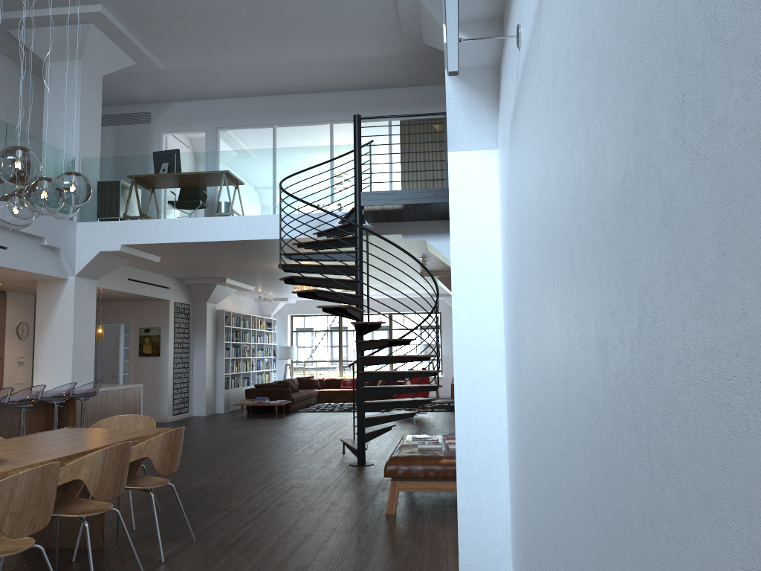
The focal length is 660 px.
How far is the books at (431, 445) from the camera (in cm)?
617.7
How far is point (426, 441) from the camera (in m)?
6.43
